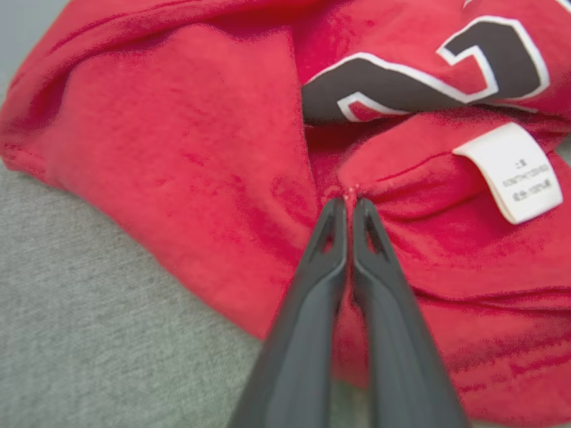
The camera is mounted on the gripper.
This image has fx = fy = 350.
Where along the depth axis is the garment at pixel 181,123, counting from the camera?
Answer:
About 0.114 m.
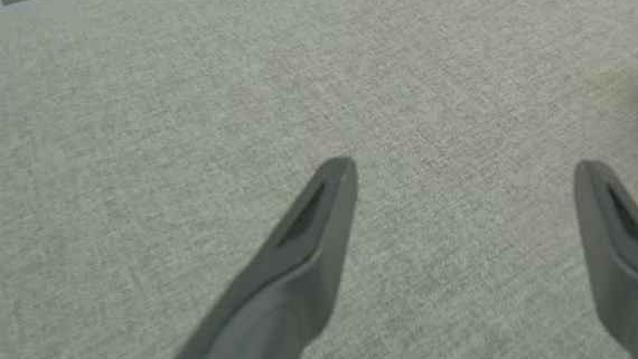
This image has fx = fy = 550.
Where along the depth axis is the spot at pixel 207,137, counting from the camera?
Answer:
About 0.192 m.
